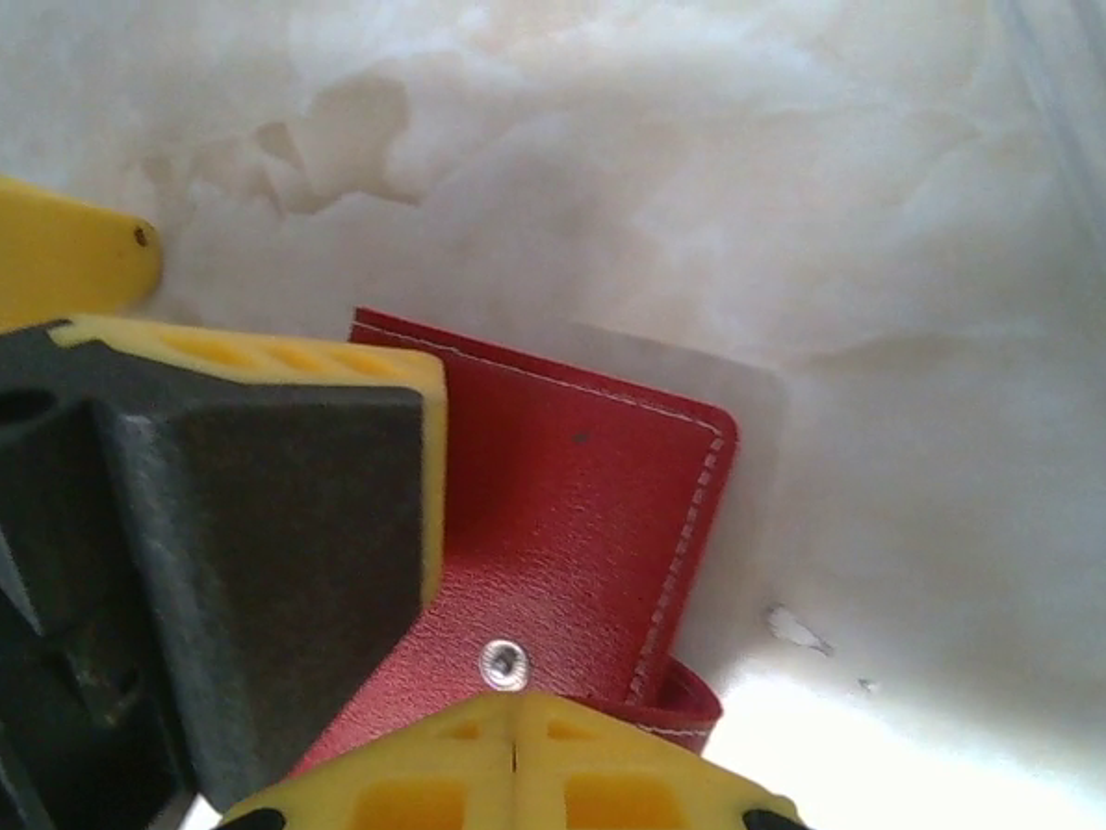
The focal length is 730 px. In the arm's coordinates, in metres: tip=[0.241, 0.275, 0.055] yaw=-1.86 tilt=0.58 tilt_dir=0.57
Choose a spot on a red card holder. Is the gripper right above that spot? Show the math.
Red card holder: pixel (583, 478)
Going straight down, the gripper lands at: (599, 652)
Gap right in the image ≈ -0.003 m
Gap up in the image ≈ 0.028 m
Image right, in the arm's axes = (cos(yaw), sin(yaw)) = (cos(-1.86), sin(-1.86)) = (-0.285, -0.958)
Image up, in the arm's axes = (-sin(yaw), cos(yaw)) = (0.958, -0.285)
Move = gap right × image right + gap up × image up = -0.003 × (-0.285, -0.958) + 0.028 × (0.958, -0.285) = (0.028, -0.005) m
New position = tip + move = (0.241, 0.275) + (0.028, -0.005) = (0.269, 0.270) m
Distance to move = √(0.028² + (-0.005)²) = 0.028 m
Lined up (within 0.02 m)? 0.028 ≥ 0.02, so no
